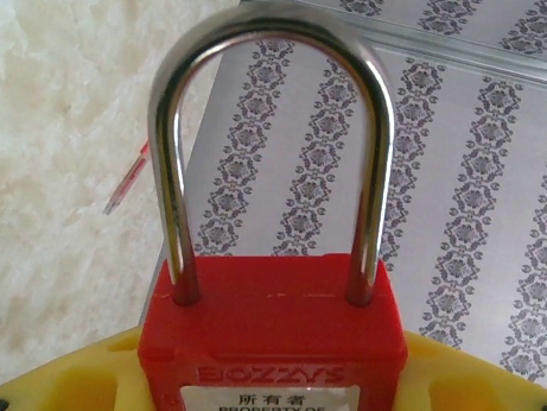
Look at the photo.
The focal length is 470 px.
Q: How far away from the viewer does the steel shackle at (271,132) sit? Answer in cm. Digits only.
A: 82.1
Q: I'd like the distance from the camera to the point at (212,360). Answer in cm. Digits only.
A: 6.8
Q: does the point at (381,158) sit closer to the lens than the point at (457,146) does
(yes/no)
A: Yes
Q: Tell me the distance from the viewpoint to the point at (227,390). Answer in cm. Digits only.
A: 7.1
Q: Please report the distance between the lens and the point at (189,295). Answer in cm. Digits only.
A: 7.5
Q: What's the range from the camera to the point at (110,198)? Answer in cm. Digits only.
A: 51.9
Q: Find the depth of the point at (440,377). Answer in cm. Digits only.
A: 7.0
